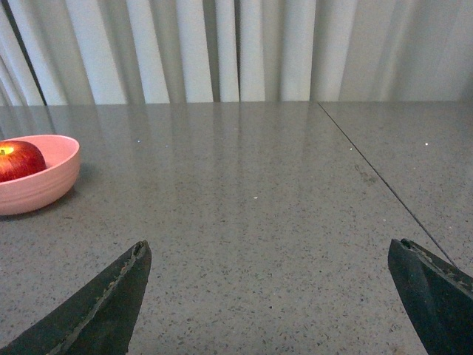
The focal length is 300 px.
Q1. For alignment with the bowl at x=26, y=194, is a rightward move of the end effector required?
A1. No.

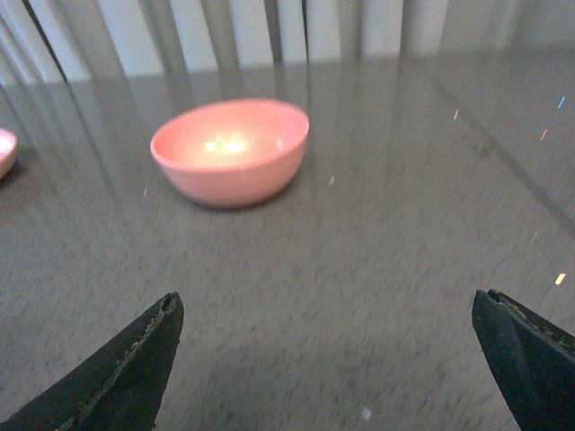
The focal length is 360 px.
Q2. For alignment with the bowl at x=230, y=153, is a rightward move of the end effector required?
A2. No.

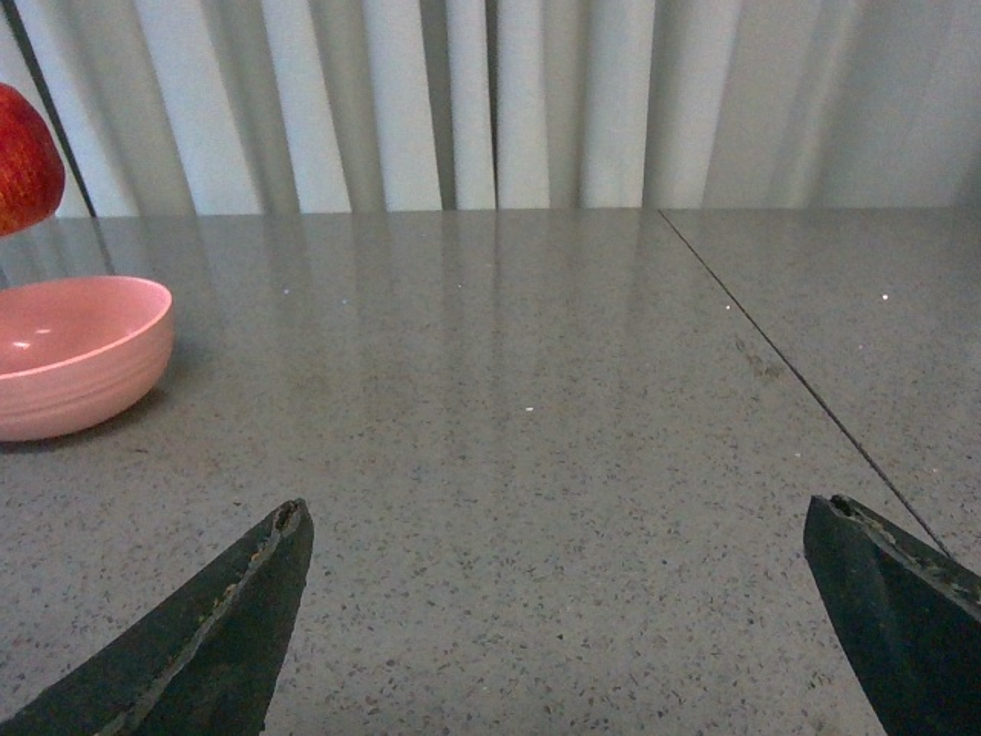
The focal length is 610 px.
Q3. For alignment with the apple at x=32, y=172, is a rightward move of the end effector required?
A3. No.

